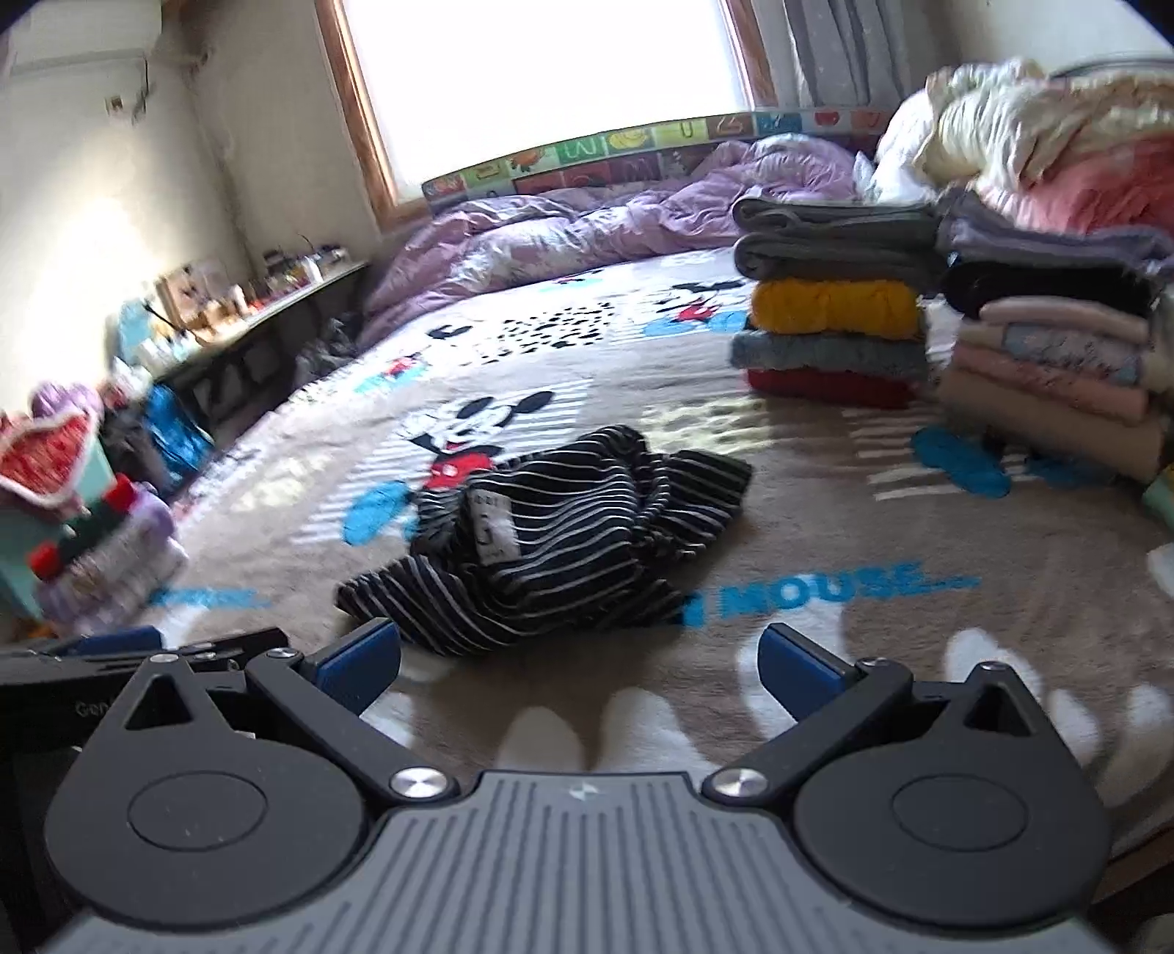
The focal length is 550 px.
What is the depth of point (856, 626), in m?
0.320
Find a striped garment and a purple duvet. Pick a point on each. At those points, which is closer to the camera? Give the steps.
Striped garment: at (548, 541), depth ≈ 36.2 cm
Purple duvet: at (483, 246), depth ≈ 161.9 cm
Comparison: 36.2 < 161.9
Closer to the camera: striped garment
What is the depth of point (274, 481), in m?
0.772
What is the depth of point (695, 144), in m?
1.571
